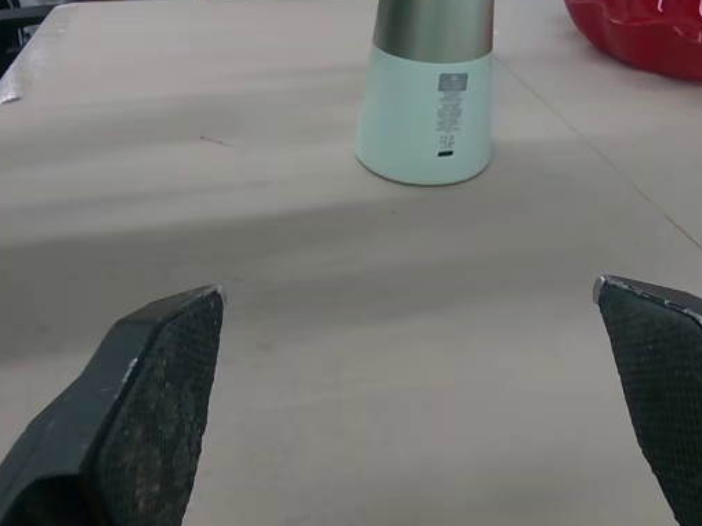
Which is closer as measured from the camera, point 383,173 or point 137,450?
point 137,450

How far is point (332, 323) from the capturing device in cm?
22.2

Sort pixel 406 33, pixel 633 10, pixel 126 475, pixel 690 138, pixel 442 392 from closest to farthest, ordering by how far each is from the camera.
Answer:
pixel 126 475
pixel 442 392
pixel 406 33
pixel 690 138
pixel 633 10

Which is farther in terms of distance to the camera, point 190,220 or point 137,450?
point 190,220

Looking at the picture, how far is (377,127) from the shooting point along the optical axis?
0.302 meters

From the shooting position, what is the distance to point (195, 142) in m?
0.344

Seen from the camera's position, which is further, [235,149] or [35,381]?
[235,149]

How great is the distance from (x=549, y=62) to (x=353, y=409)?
1.347 ft

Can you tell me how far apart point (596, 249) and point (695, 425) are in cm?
21.3

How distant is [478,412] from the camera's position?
187mm

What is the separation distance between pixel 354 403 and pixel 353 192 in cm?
14.0

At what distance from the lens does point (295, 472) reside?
169 millimetres

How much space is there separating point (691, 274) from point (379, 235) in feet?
0.497

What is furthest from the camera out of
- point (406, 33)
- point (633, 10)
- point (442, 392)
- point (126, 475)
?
point (633, 10)

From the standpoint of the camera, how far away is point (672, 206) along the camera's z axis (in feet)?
0.980

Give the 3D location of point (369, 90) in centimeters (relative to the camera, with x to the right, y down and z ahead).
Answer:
(1.1, -9.7, 30.3)

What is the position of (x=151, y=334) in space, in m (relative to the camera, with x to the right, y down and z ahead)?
(-0.027, 0.010, 0.073)

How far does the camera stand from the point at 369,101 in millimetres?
304

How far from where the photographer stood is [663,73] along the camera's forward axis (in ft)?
1.516

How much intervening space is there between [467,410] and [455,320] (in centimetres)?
4.6

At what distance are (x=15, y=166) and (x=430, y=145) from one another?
244 millimetres

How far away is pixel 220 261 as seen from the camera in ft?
0.831

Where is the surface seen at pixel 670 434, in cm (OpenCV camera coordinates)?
(4.6, 2.5, 7.7)
